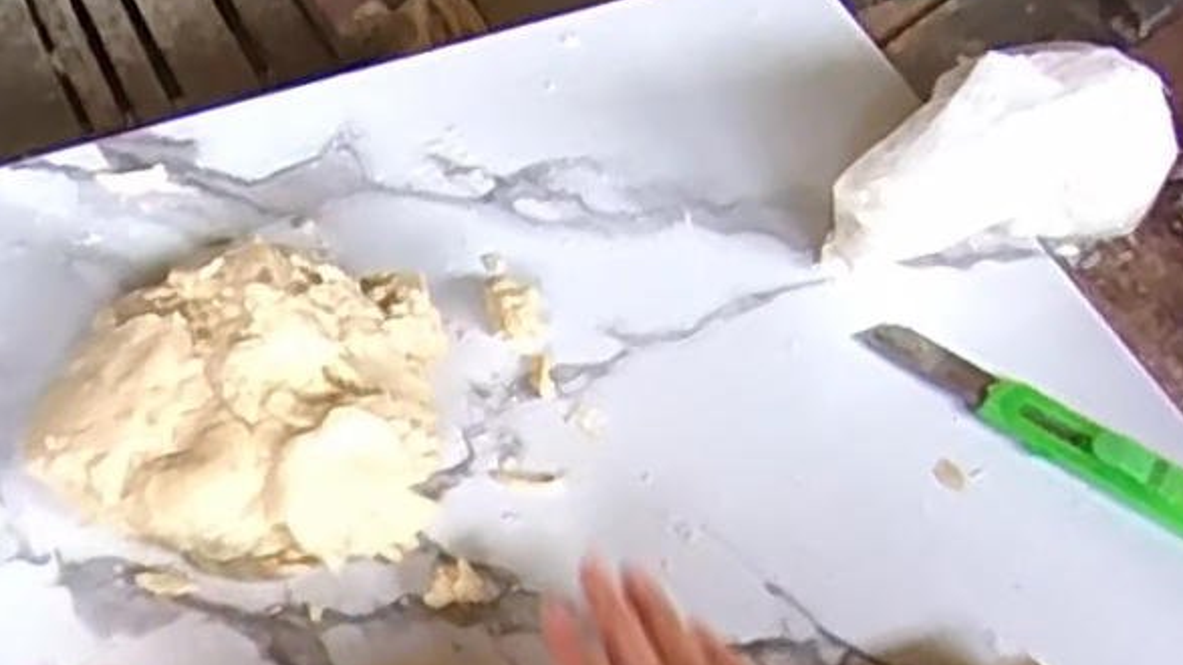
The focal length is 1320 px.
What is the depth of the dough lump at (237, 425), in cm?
45.2
